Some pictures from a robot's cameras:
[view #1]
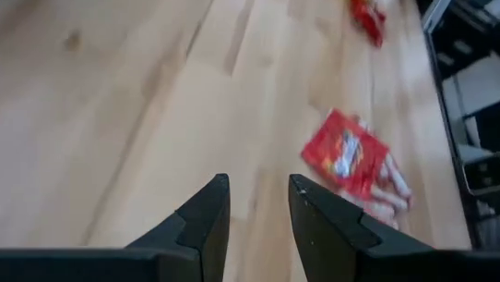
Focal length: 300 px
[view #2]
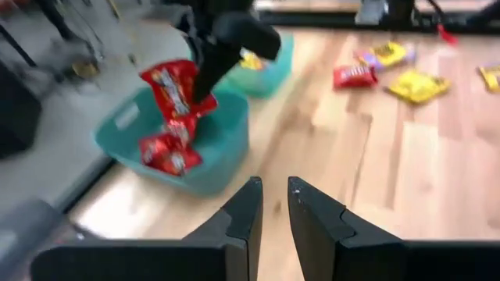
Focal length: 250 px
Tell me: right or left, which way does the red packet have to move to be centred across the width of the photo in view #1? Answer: left
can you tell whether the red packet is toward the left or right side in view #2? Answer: right
